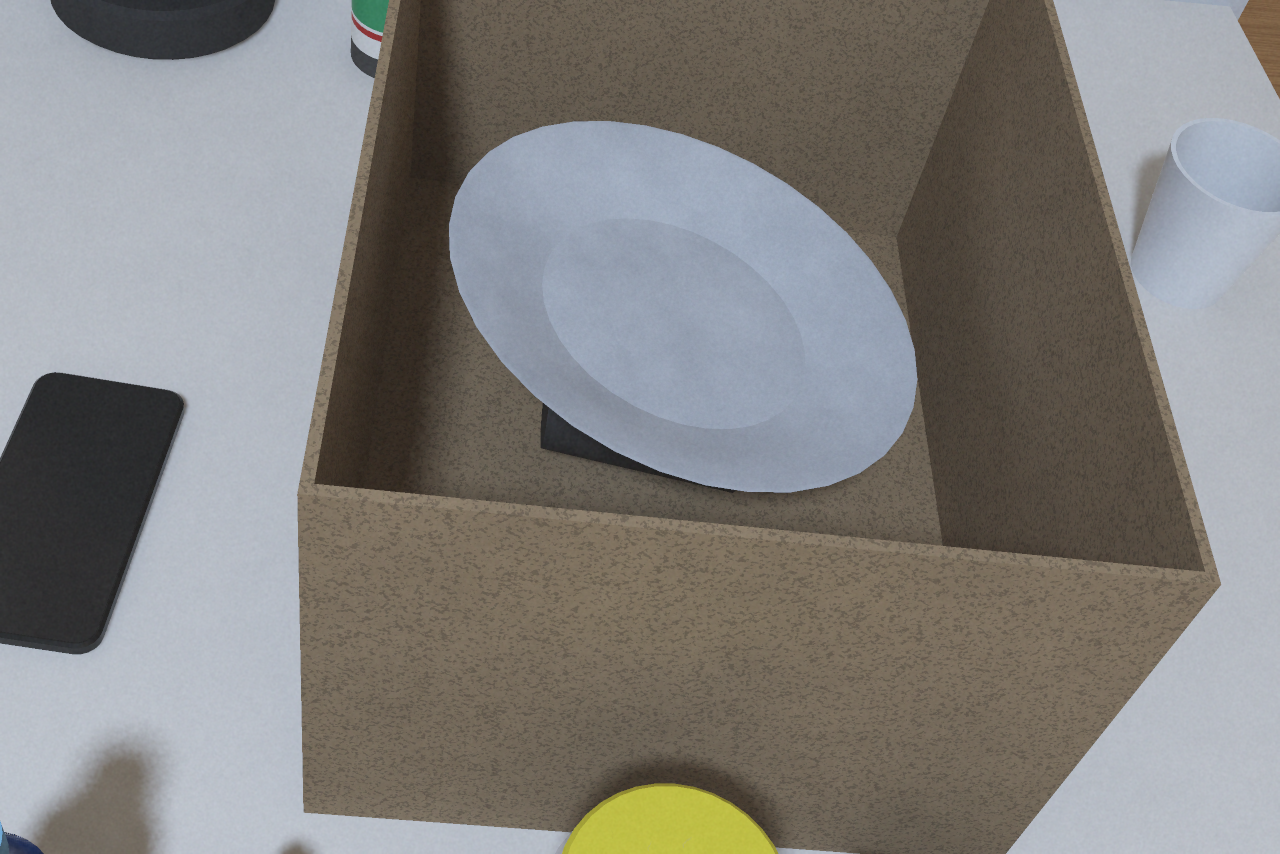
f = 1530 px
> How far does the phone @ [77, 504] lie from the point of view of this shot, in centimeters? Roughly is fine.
70 centimeters
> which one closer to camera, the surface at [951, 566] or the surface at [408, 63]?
the surface at [951, 566]
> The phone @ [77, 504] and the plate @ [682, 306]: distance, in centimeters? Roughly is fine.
29 centimeters
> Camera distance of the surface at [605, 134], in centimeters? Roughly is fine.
76 centimeters
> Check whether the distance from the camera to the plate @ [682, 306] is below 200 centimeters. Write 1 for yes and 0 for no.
1
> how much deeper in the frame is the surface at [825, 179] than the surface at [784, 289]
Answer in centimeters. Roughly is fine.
13 centimeters
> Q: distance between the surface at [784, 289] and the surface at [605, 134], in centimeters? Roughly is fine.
12 centimeters
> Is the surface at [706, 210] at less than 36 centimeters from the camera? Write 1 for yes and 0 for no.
0
